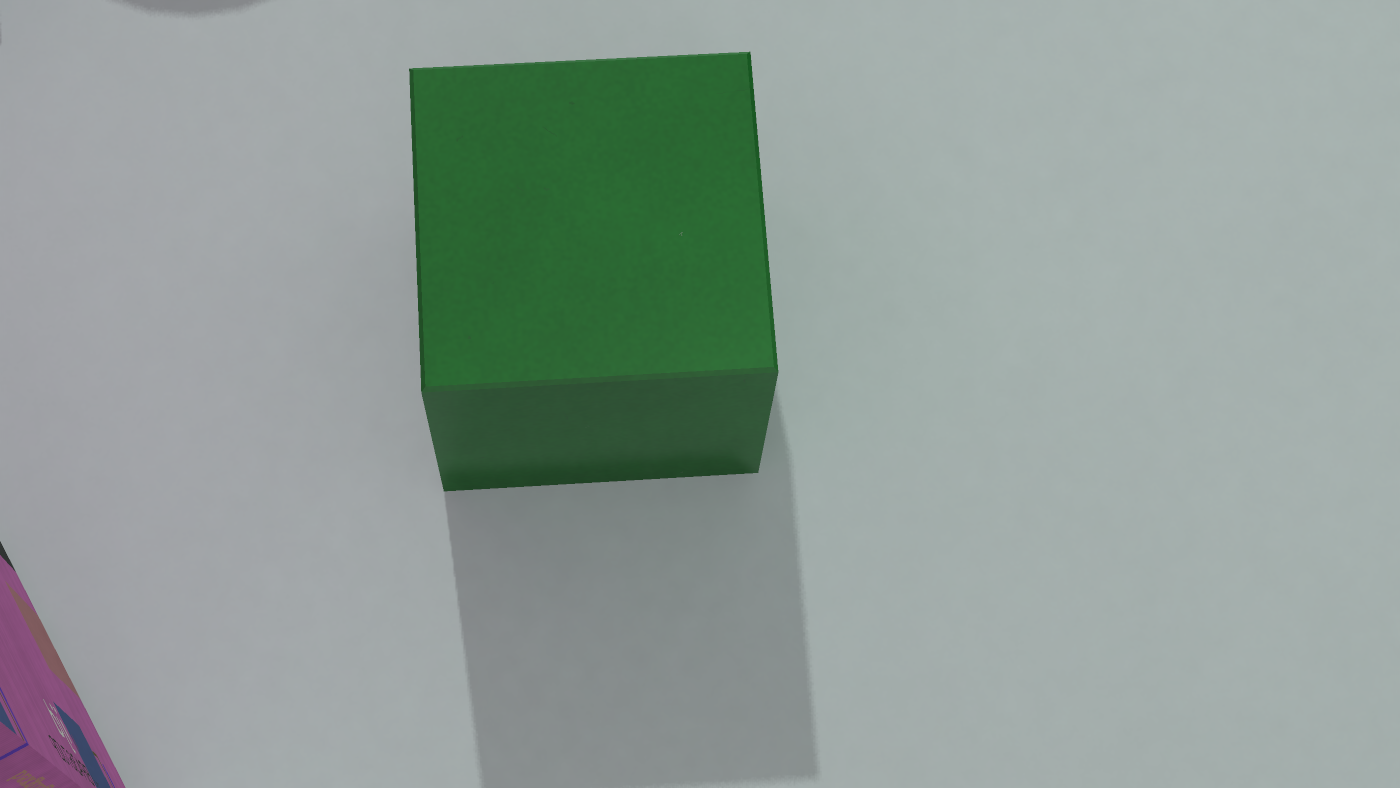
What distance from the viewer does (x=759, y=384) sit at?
0.285 meters

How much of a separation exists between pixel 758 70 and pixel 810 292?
34 mm

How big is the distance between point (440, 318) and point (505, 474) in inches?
1.43

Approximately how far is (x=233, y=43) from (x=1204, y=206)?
13.6cm

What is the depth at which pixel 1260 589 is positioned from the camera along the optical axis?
0.317 metres

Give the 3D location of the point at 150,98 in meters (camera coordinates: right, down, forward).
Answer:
(-0.075, -0.041, 0.334)

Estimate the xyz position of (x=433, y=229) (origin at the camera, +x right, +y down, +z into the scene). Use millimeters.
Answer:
(-31, -19, 285)

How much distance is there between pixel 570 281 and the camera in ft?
0.929

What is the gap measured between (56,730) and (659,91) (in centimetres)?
10.1

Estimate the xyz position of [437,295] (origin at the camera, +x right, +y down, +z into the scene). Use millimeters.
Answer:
(-30, -11, 282)

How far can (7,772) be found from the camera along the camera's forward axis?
238 mm

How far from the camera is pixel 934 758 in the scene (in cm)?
30.8

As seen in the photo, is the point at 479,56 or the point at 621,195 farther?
the point at 479,56

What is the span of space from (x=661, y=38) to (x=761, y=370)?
76 mm

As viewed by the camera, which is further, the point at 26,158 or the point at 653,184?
the point at 26,158

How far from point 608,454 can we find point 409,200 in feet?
0.164

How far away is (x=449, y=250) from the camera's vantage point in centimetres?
28.4

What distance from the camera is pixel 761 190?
0.288 m

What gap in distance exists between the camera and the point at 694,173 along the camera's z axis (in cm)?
28.8

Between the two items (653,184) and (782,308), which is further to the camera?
(782,308)

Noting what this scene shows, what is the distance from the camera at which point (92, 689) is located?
307 millimetres
